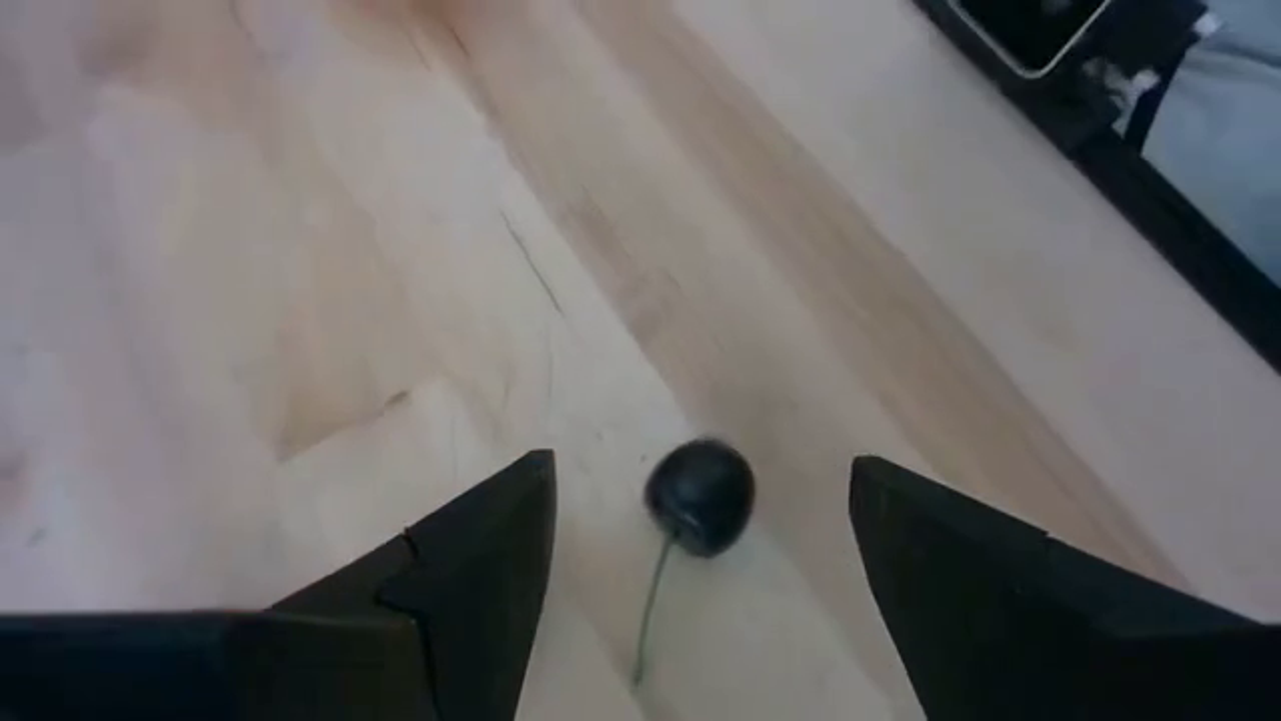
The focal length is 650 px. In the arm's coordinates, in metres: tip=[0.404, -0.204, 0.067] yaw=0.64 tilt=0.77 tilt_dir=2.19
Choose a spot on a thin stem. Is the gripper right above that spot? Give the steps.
Thin stem: at (653, 591)
Where the gripper would land: (691, 514)
Offset right in the image ≈ -0.007 m
Offset up in the image ≈ -0.013 m
Image right, in the arm's axes = (cos(yaw), sin(yaw)) = (cos(0.64), sin(0.64)) = (0.802, 0.597)
Image up, in the arm's axes = (-sin(yaw), cos(yaw)) = (-0.597, 0.802)
Move = offset right · image right + offset up · image up = -0.007 · (0.802, 0.597) + (-0.013) · (-0.597, 0.802) = (0.002, -0.015) m
New position = tip + move = (0.404, -0.204) + (0.002, -0.015) = (0.406, -0.219) m
Distance to move = √(0.002² + (-0.015)²) = 0.015 m
Lined up (within 0.02 m)? 0.015 < 0.02, so yes
